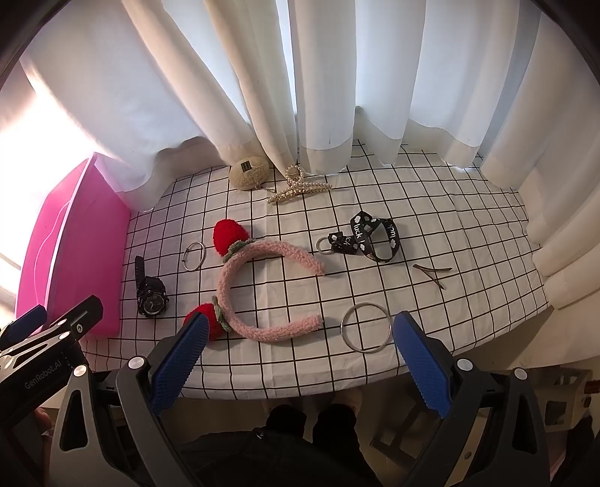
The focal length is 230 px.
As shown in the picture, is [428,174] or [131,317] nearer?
[131,317]

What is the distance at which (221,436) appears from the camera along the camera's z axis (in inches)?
8.98

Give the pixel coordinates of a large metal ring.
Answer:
(366, 327)

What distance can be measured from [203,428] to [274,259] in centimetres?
108.3

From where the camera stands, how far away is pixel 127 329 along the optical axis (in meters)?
0.32

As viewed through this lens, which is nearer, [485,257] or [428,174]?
[485,257]

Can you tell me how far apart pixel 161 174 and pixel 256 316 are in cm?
37.0

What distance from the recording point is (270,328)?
0.945 ft

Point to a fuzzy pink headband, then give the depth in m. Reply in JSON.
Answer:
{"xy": [225, 287], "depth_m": 0.310}

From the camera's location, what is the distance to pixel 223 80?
0.25 m

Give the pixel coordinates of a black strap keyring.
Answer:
[365, 239]

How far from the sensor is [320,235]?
0.36 meters

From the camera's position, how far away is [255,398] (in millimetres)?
278

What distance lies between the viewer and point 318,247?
352 mm

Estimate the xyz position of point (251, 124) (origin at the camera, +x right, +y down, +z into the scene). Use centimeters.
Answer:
(-8.6, -22.4, 34.2)

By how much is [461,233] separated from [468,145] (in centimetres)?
18.6

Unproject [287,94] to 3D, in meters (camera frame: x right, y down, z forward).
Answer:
(-0.021, -0.248, 0.292)

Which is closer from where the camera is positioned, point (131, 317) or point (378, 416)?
point (131, 317)

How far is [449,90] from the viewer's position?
270mm

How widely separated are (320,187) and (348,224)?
0.271ft

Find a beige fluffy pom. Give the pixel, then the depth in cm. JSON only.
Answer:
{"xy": [249, 172], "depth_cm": 38.0}
